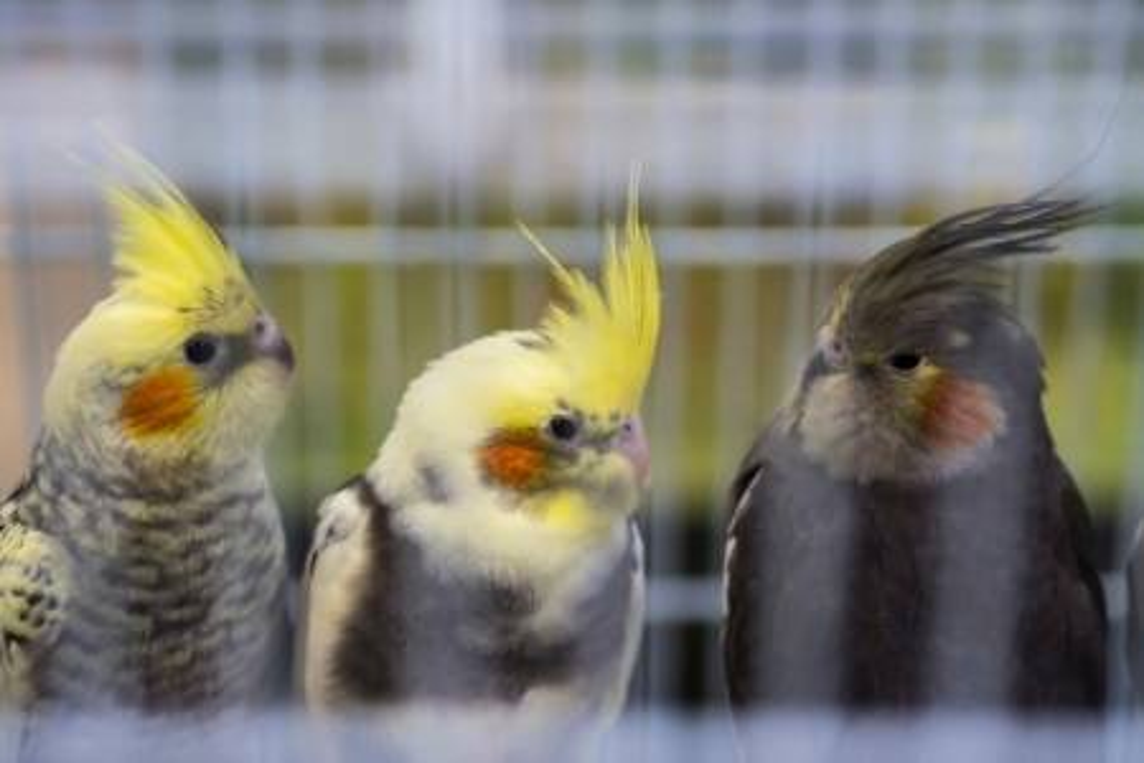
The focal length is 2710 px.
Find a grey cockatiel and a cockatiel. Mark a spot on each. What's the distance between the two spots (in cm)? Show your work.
Grey cockatiel: pixel (919, 502), depth ~ 52.7 cm
Cockatiel: pixel (499, 517), depth ~ 51.3 cm
Gap across the image ~ 8.1 cm
Depth gap = 52.7 - 51.3 = 1.4 cm
Distance = sqrt(gap across the image**2 + depth gap**2) = sqrt(8.1**2 + 1.4**2) = 8.2 cm
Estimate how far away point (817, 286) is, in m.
0.533
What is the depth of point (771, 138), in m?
0.525
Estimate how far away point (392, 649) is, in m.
0.524
